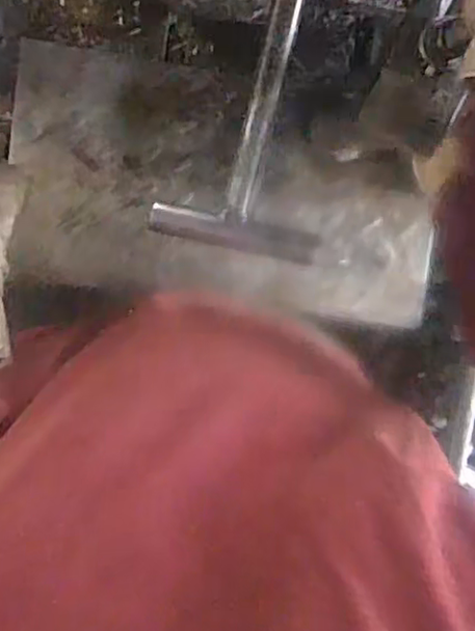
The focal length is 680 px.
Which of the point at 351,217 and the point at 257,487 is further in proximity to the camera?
the point at 351,217

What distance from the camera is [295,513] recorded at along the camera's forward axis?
30.3 centimetres

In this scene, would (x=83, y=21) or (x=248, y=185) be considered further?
(x=83, y=21)

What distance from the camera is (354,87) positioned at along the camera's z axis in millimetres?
717

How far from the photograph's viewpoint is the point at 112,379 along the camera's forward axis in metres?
0.412

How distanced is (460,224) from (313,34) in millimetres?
338

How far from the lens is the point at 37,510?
31.4 centimetres

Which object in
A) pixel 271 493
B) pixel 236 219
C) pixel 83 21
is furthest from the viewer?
pixel 83 21

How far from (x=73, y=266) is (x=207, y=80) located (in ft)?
0.812

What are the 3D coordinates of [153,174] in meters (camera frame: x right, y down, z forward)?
(-0.091, -0.153, 0.726)

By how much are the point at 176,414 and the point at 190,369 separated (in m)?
0.045

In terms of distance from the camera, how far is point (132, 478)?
12.86 inches

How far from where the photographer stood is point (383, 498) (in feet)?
1.003

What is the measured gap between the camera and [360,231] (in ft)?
2.481

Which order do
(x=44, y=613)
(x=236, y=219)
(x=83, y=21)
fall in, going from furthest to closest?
1. (x=83, y=21)
2. (x=236, y=219)
3. (x=44, y=613)

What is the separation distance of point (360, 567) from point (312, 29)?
0.578m

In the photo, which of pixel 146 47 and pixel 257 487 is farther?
pixel 146 47

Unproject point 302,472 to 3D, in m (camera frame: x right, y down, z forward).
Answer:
(0.030, 0.071, 0.325)

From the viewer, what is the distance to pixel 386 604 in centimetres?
26.5

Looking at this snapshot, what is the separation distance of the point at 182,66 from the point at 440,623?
0.587 meters

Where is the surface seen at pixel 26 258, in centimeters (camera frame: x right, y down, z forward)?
(-22.6, -6.1, 72.1)

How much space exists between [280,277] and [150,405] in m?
0.406

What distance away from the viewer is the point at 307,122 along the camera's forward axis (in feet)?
2.396
